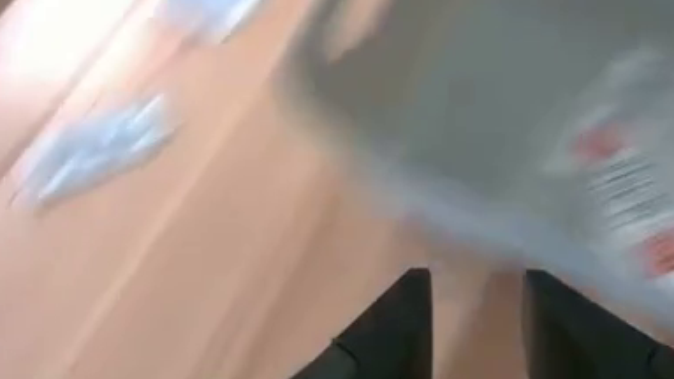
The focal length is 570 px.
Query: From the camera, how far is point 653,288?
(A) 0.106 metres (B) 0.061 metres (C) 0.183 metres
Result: (C) 0.183 metres
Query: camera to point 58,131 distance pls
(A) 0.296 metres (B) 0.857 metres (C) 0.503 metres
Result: (A) 0.296 metres
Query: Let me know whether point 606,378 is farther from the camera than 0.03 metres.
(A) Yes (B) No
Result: (A) Yes
